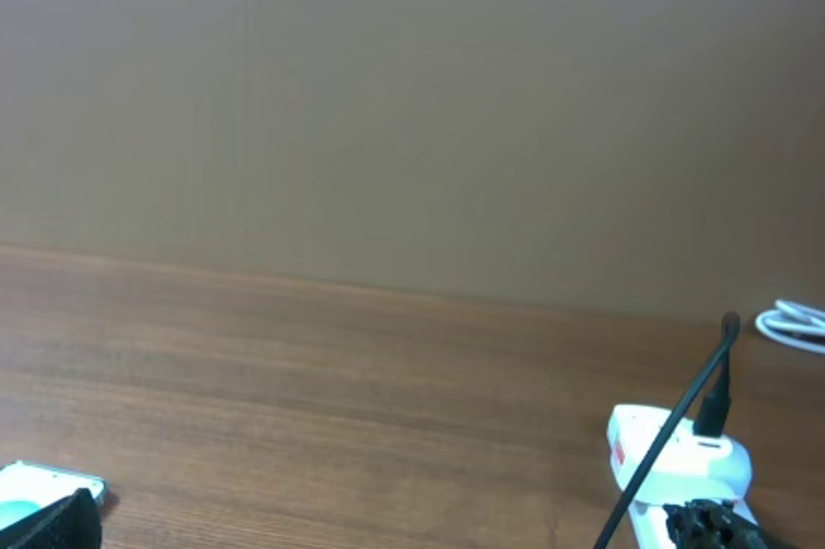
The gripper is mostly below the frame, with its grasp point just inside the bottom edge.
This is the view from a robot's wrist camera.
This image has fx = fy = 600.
Input: How far must the end effector move forward until its tips are level with the phone (cm)?
Output: 19.2
Input: State whether the phone appears left or right of the gripper.
Output: left
